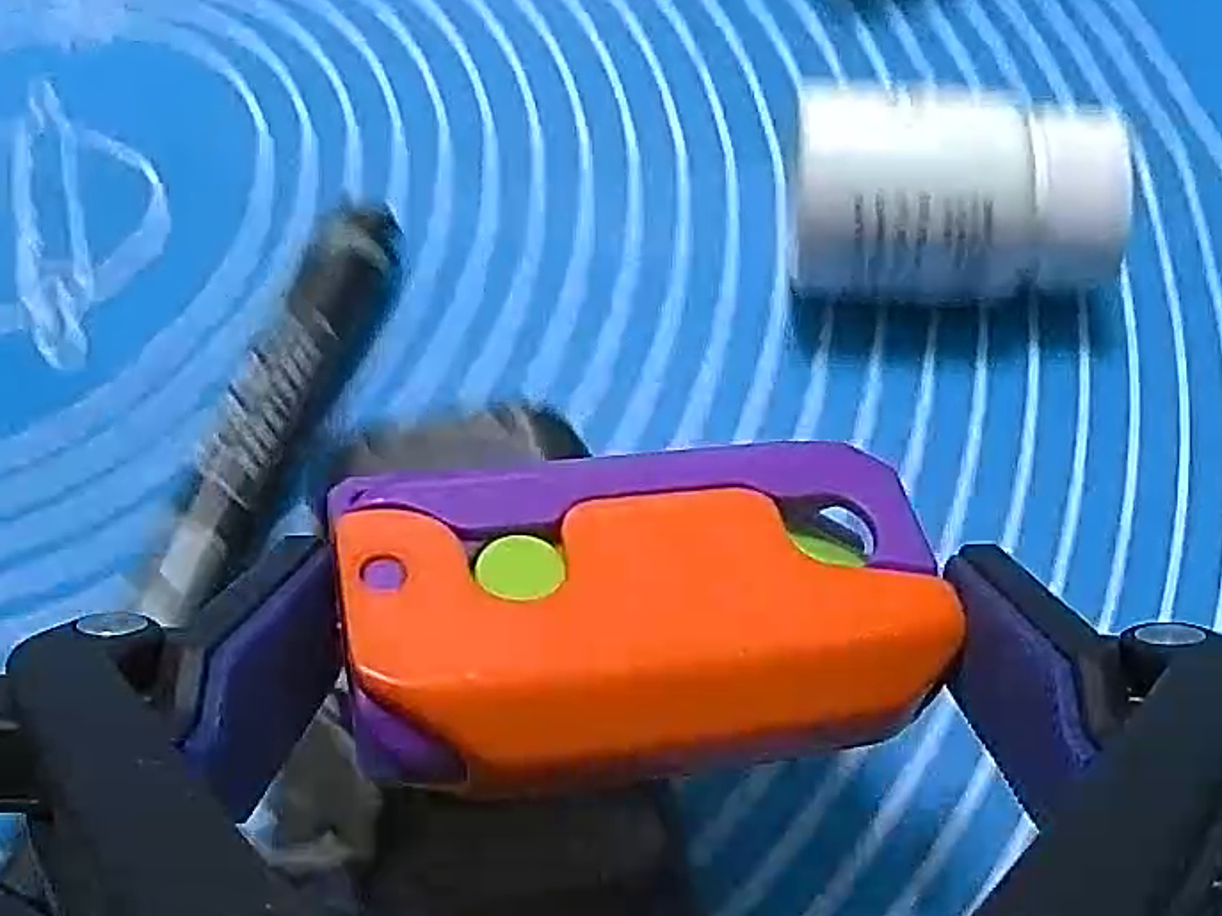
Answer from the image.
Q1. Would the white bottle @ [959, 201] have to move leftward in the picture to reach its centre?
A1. yes

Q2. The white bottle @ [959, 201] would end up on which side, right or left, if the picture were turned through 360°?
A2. right

